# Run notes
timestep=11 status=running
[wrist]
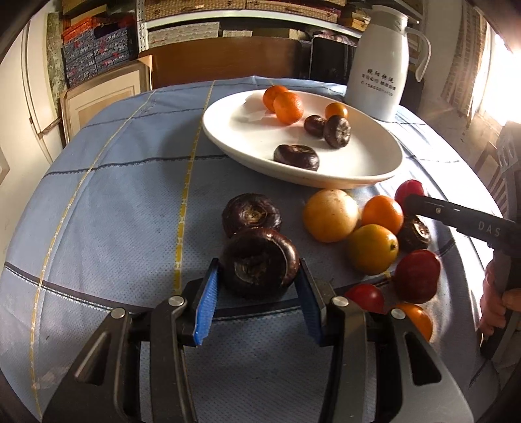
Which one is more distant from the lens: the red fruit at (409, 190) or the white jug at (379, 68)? The white jug
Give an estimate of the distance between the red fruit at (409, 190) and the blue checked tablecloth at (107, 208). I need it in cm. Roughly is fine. Roughly 30 centimetres
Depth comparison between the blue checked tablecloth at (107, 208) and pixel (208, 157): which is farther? Pixel (208, 157)
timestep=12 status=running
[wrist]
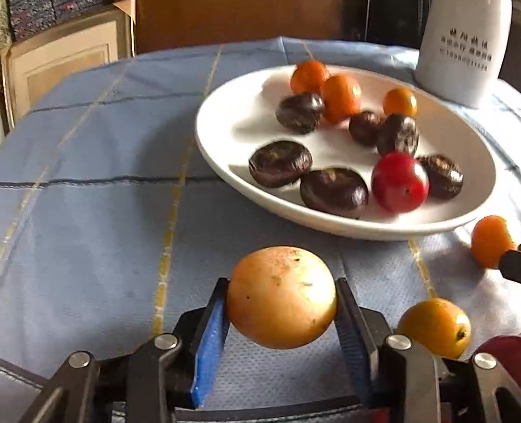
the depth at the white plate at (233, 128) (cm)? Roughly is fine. Roughly 25 centimetres
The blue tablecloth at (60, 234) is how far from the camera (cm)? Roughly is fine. Roughly 19 centimetres
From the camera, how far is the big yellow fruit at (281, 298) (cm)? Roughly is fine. Roughly 10 centimetres
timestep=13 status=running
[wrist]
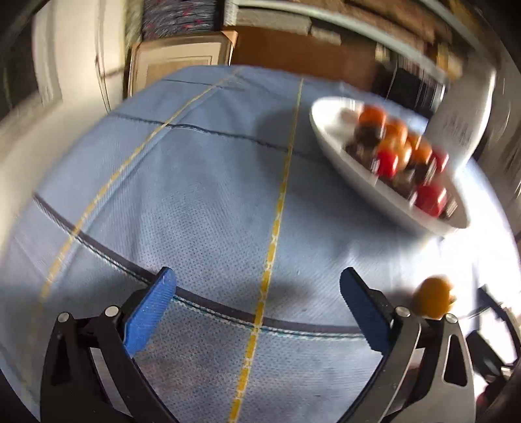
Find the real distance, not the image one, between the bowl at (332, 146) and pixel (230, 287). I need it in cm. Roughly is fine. Roughly 14 centimetres
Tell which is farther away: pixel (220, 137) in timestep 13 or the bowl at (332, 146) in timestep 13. Pixel (220, 137) in timestep 13
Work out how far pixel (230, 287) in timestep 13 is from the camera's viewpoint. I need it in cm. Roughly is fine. Roughly 11 centimetres
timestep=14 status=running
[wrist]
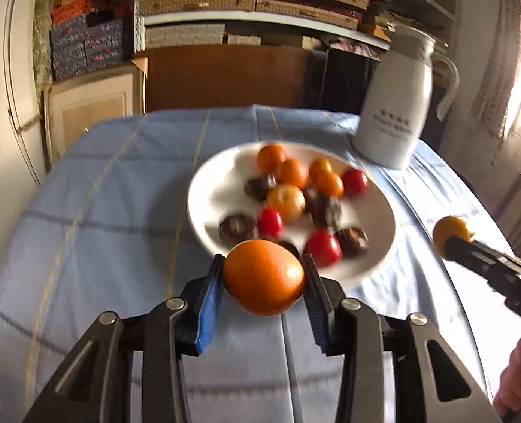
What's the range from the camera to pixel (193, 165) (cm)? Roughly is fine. Roughly 36 centimetres
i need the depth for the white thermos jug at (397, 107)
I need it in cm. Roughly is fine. Roughly 35 centimetres
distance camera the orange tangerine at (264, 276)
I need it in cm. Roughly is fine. Roughly 10 centimetres
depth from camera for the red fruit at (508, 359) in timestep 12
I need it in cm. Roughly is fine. Roughly 9 centimetres
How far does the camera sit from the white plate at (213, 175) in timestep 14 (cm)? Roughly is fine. Roughly 30 centimetres
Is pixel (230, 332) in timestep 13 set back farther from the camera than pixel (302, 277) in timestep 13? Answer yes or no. No
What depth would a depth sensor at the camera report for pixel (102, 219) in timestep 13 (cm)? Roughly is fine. Roughly 13 centimetres
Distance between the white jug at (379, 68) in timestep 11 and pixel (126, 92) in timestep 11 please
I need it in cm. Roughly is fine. Roughly 113 centimetres
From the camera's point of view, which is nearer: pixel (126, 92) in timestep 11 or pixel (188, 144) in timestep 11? Pixel (188, 144) in timestep 11
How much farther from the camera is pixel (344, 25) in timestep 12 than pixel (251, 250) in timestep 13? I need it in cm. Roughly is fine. 83 centimetres
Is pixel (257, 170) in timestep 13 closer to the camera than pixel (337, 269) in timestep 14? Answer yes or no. Yes
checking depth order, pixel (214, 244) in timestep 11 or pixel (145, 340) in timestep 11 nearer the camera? Pixel (145, 340) in timestep 11
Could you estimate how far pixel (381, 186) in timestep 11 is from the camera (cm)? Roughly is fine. Roughly 20 centimetres
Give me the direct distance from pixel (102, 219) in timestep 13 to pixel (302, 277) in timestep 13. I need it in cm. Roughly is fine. Roughly 16 centimetres
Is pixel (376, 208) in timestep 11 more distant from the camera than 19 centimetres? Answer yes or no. No
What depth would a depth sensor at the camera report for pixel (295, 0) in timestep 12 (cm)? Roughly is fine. Roughly 90 centimetres
